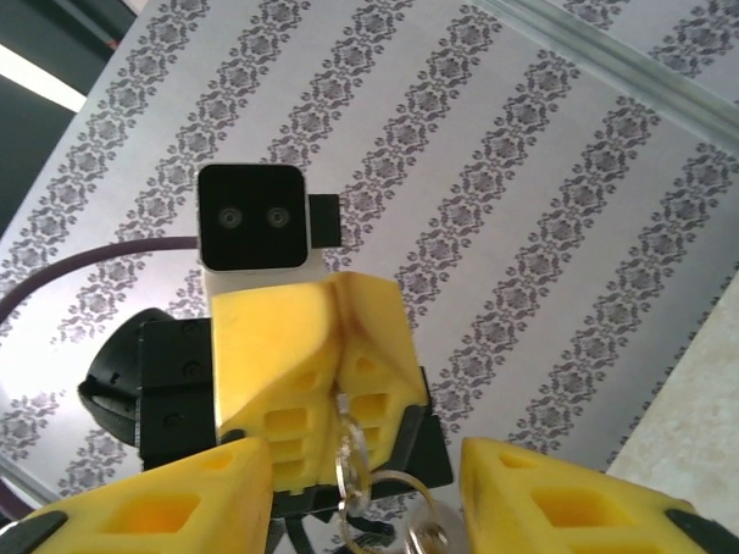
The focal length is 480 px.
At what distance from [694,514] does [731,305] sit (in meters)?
0.66

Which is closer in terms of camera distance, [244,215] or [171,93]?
[244,215]

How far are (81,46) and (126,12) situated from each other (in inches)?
12.13

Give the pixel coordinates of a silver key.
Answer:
[429, 544]

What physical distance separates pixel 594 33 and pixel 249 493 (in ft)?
2.62

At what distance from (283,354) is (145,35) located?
83.8 centimetres

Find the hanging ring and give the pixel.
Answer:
(364, 460)

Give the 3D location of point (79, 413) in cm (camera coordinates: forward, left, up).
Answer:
(74.9, 46.1, -21.6)

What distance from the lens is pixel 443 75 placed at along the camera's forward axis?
28.66 inches

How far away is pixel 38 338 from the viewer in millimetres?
757

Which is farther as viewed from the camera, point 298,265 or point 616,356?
point 616,356

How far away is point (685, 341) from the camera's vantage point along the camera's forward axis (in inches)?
27.15

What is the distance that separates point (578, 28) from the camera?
69.1cm

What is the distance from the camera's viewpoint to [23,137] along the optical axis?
7.953 feet

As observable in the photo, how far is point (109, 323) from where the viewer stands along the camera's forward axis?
74.9 cm

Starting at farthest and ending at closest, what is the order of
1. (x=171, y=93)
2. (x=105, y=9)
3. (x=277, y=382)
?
(x=105, y=9)
(x=171, y=93)
(x=277, y=382)

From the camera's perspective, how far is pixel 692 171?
2.294 ft

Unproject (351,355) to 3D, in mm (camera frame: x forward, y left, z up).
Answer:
(100, 4, -16)

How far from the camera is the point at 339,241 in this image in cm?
20.7
